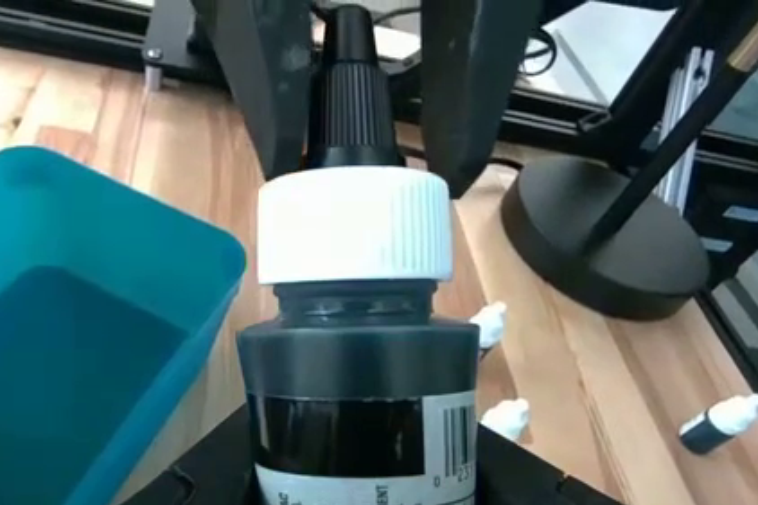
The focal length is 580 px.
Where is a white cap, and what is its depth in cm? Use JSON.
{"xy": [351, 218], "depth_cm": 7.1}
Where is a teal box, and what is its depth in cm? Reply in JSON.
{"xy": [72, 281], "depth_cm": 30.5}
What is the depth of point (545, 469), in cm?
7.7
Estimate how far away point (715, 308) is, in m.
0.433
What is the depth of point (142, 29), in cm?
46.8
